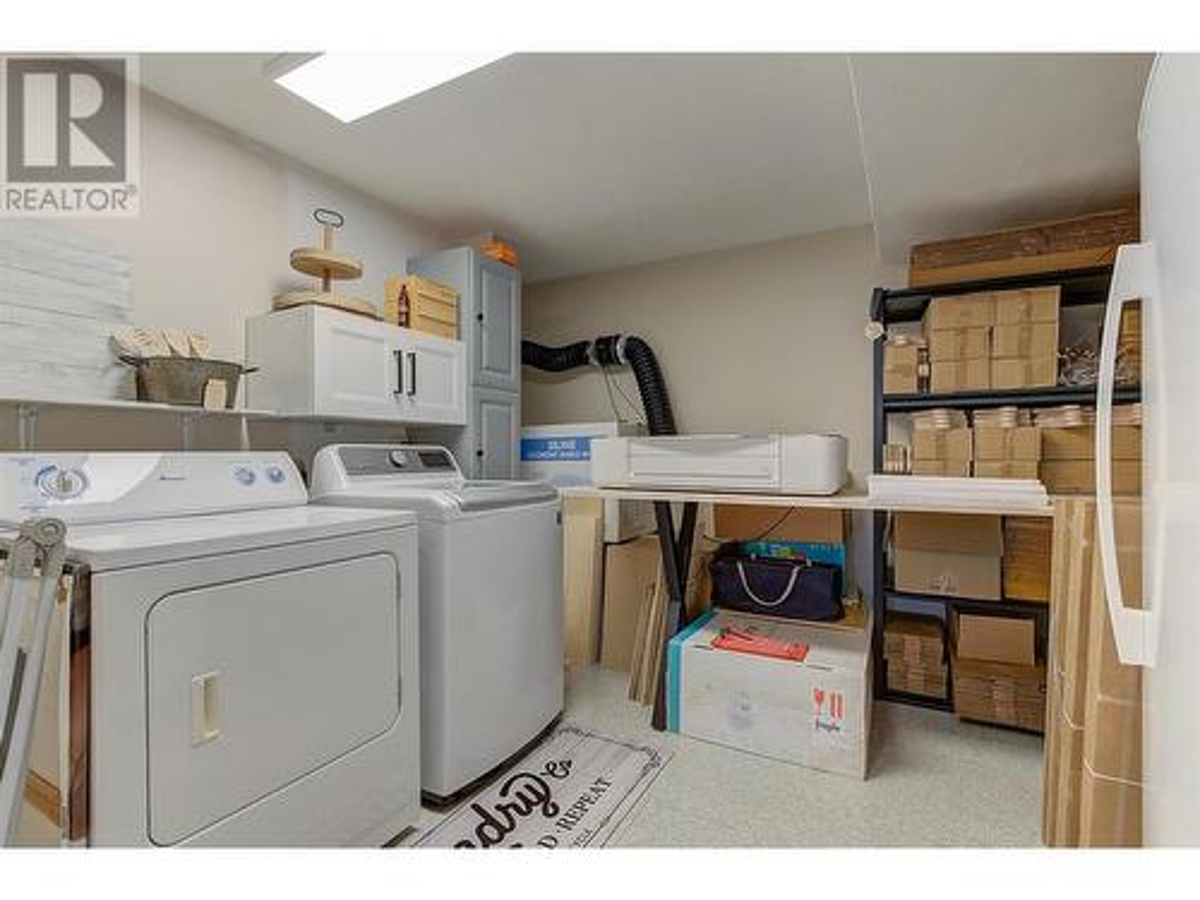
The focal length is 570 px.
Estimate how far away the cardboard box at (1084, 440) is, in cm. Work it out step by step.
Edge pixels: (1041, 442), (1141, 442)
Real size ≈ 38.4 cm
Size in the image = 1141 − 1041 = 100 px
Distance from the camera = focal length × real size ÷ size in the image = 570 × 38.4 ÷ 100 = 218.9 cm
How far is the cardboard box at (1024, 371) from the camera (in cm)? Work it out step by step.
Edge pixels: (990, 375), (1058, 370)
Real size ≈ 26.8 cm
Size in the image = √((1058 − 990)² + (375 − 370)²) = 68 px
Distance from the camera = focal length × real size ÷ size in the image = 570 × 26.8 ÷ 68 = 224.6 cm
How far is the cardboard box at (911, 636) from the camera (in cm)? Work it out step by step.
Edge pixels: (883, 639), (946, 639)
Real size ≈ 27.4 cm
Size in the image = 946 − 883 = 63 px
Distance from the camera = focal length × real size ÷ size in the image = 570 × 27.4 ÷ 63 = 247.9 cm
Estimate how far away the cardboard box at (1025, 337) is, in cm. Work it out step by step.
Edge pixels: (990, 340), (1059, 339)
Real size ≈ 26.9 cm
Size in the image = √((1059 − 990)² + (340 − 339)²) = 69 px
Distance from the camera = focal length × real size ÷ size in the image = 570 × 26.9 ÷ 69 = 222.2 cm
